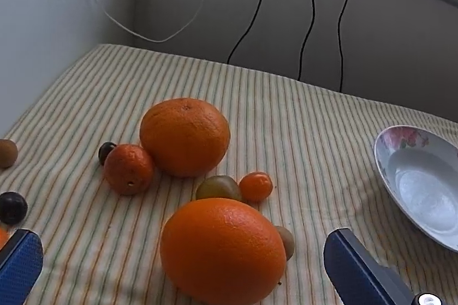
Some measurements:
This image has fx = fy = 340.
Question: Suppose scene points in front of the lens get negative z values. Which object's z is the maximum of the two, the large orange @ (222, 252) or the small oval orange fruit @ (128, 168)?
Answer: the large orange

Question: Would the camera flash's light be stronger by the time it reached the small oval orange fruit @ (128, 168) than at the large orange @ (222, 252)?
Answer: no

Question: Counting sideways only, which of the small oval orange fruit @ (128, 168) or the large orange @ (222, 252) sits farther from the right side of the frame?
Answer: the small oval orange fruit

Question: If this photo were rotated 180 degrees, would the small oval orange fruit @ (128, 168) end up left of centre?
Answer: no

